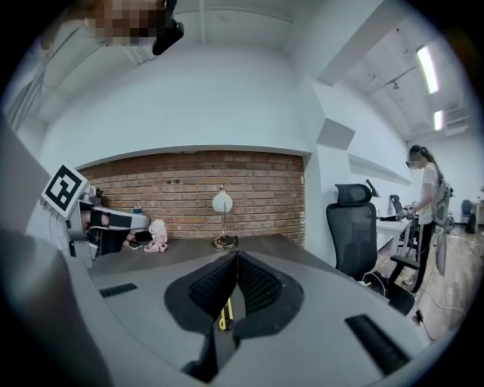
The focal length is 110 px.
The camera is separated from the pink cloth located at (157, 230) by 62.5 cm.
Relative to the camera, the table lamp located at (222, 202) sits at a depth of 69.4 cm.
